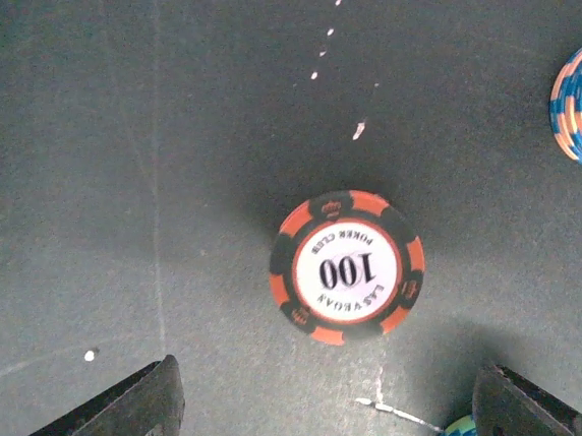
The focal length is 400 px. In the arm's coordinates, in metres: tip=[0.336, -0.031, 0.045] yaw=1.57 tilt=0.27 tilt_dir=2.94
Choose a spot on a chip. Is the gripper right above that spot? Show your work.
Chip: pixel (347, 263)
Where the gripper would land: (324, 324)
Error right in the image: about 0.005 m
Error up in the image: about 0.028 m
Image right, in the arm's axes = (cos(yaw), sin(yaw)) = (cos(1.57), sin(1.57)) = (0.001, 1.000)
Image up, in the arm's axes = (-sin(yaw), cos(yaw)) = (-1.000, 0.001)
Move = error right * image right + error up * image up = 0.005 * (0.001, 1.000) + 0.028 * (-1.000, 0.001) = (-0.028, 0.005) m
Goal = tip + move = (0.336, -0.031) + (-0.028, 0.005) = (0.308, -0.026) m
Length of the move = sqrt((-0.028)^2 + 0.005^2) = 0.028 m
Lined up (within 0.02 m)? 0.028 >= 0.02, so no
